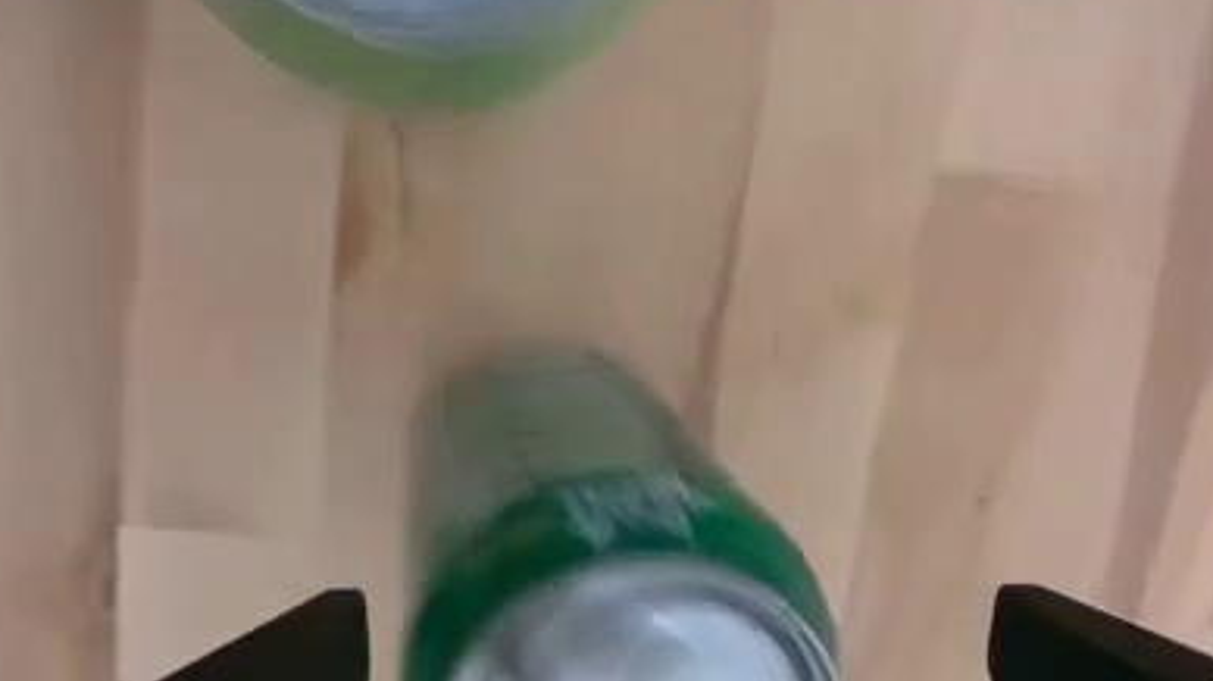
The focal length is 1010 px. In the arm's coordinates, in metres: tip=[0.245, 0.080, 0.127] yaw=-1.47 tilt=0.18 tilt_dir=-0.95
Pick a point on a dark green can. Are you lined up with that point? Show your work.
Dark green can: pixel (620, 660)
Going straight down, the gripper lands at: (663, 572)
Error right in the image: about -0.005 m
Error up in the image: about -0.012 m
Image right, in the arm's axes = (cos(yaw), sin(yaw)) = (cos(-1.47), sin(-1.47)) = (0.101, -0.995)
Image up, in the arm's axes = (-sin(yaw), cos(yaw)) = (0.995, 0.101)
Move = error right * image right + error up * image up = -0.005 * (0.101, -0.995) + (-0.012) * (0.995, 0.101) = (-0.012, 0.004) m
Goal = tip + move = (0.245, 0.080) + (-0.012, 0.004) = (0.233, 0.084) m
Distance to move = sqrt((-0.012)^2 + 0.004^2) = 0.013 m
Lined up (within 0.02 m)? 0.013 < 0.02, so yes
